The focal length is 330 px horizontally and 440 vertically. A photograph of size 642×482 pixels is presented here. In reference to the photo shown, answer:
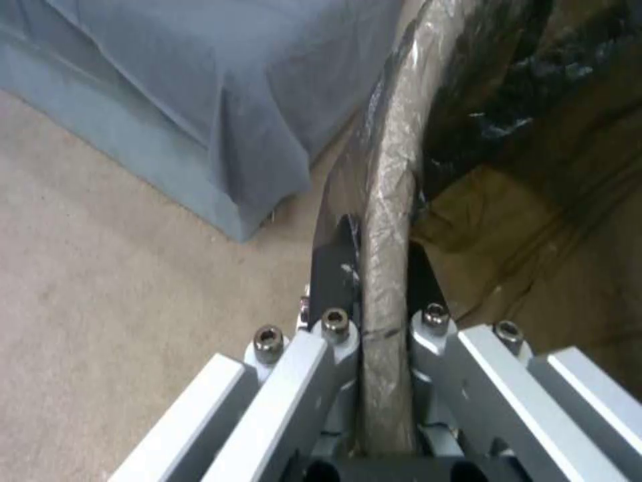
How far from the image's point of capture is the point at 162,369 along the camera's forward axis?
481 millimetres

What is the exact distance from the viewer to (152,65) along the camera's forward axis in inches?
17.96

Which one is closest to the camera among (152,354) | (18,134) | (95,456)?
(95,456)

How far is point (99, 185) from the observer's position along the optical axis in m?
0.69

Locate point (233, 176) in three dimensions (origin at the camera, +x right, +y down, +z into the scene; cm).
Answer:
(-12.5, -7.6, 47.2)

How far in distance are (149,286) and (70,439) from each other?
0.20 m

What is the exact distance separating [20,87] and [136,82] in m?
0.57

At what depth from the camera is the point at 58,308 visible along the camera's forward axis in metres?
0.53

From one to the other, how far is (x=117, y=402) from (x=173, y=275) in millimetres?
176

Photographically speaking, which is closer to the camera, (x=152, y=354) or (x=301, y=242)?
(x=152, y=354)

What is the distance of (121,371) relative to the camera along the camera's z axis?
477 millimetres

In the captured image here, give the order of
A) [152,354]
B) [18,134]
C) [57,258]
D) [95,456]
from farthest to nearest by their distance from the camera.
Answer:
[18,134] → [57,258] → [152,354] → [95,456]

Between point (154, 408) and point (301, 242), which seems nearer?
point (154, 408)

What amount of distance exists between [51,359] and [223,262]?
0.27 metres

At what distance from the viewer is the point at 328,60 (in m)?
0.55

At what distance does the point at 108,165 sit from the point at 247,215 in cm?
38.7

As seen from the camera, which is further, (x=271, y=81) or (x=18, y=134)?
(x=18, y=134)

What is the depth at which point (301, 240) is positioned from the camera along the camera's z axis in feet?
2.08

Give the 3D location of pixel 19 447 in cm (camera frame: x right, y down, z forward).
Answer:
(-38.0, 18.9, 41.4)

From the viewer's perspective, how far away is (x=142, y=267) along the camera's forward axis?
0.58m

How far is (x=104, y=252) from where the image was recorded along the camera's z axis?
23.37 inches

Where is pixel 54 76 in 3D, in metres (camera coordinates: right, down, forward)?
(-0.550, -0.265, 0.672)

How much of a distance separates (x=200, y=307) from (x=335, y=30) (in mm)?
413
